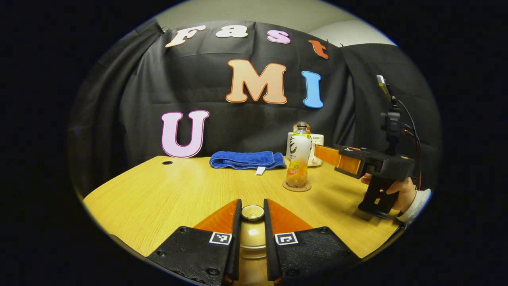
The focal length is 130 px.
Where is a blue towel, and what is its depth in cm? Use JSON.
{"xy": [247, 159], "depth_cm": 61.6}
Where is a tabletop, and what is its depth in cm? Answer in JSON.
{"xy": [159, 194], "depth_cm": 25.4}
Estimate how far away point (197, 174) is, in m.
0.454
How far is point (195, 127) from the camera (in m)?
0.746
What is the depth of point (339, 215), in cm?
19.5
